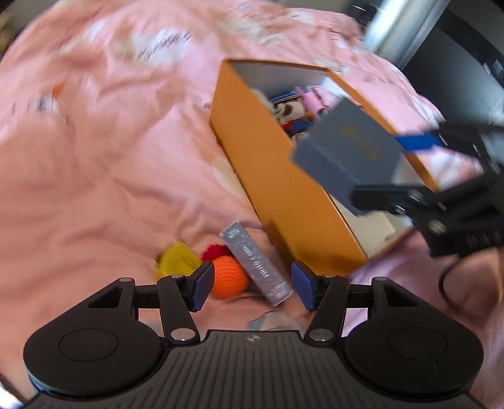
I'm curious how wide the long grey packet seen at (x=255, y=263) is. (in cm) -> Just about 2.4 centimetres.
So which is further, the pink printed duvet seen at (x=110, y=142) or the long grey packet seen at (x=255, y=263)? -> The pink printed duvet is more distant.
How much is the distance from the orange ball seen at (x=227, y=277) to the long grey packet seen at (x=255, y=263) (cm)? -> roughly 2.9 centimetres
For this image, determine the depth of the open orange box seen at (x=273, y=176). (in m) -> It's 0.231 metres away.
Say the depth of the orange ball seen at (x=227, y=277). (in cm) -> 21.0 centimetres.
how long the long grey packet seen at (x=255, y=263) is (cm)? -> Best guess, 8.7 centimetres.
